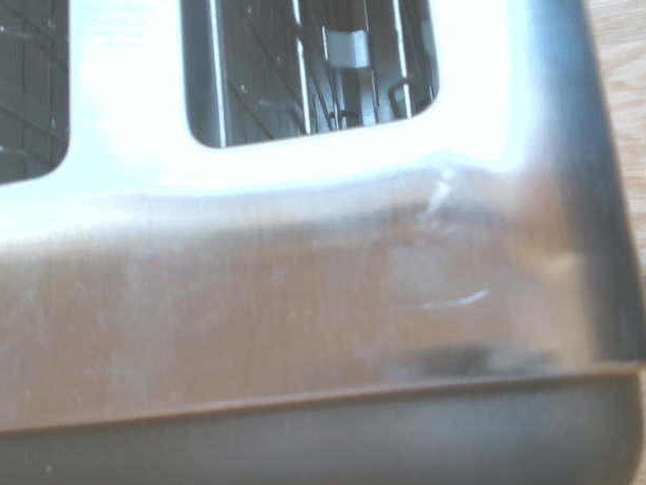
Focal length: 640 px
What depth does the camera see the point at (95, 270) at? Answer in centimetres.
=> Somewhere near 9.4 cm.
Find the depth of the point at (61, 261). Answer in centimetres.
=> About 9.5 cm from the camera.
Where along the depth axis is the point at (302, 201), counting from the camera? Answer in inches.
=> Looks like 3.5 in.
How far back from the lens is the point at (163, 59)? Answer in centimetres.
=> 9.8 cm from the camera.
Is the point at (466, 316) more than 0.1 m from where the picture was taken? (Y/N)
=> N
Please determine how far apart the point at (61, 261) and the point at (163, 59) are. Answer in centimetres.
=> Close to 3.4 cm.
